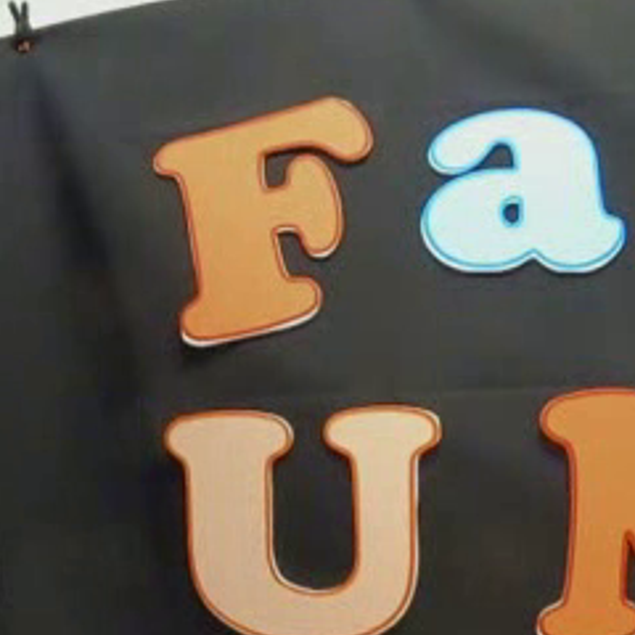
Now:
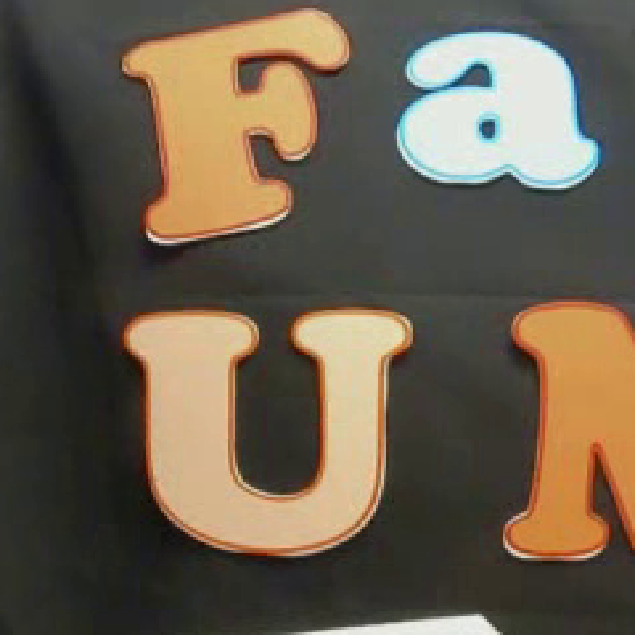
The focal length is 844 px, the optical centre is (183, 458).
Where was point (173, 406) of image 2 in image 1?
[212, 505]
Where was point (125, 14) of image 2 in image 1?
[155, 109]
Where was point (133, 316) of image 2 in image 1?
[172, 417]
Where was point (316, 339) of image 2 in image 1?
[348, 438]
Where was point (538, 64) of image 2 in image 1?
[559, 140]
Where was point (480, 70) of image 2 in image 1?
[501, 150]
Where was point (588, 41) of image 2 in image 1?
[609, 111]
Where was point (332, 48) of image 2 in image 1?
[355, 138]
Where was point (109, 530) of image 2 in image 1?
[158, 621]
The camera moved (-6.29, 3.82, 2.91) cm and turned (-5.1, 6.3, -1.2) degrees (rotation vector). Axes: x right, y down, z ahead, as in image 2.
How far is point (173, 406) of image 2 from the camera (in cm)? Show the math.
Same point in image 1: (212, 505)
Lens distortion: too large to triangulate
Estimated depth ≈ 99.4 cm
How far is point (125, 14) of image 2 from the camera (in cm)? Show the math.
Same point in image 1: (155, 109)
Lens distortion: too large to triangulate
Estimated depth ≈ 98.3 cm
